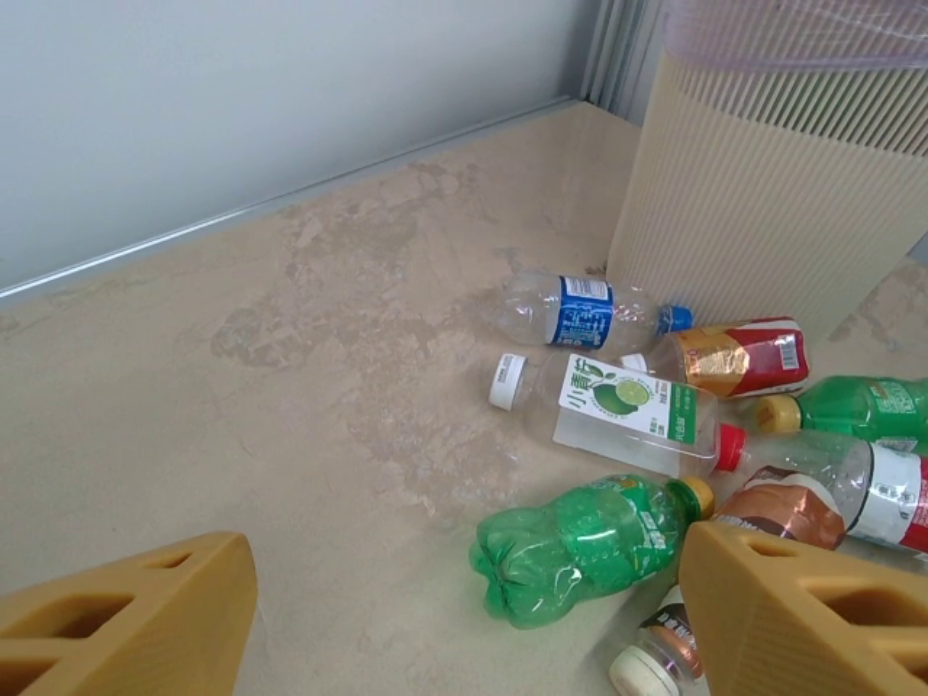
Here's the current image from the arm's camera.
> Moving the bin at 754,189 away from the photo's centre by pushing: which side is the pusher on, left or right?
left
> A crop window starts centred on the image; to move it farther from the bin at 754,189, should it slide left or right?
left
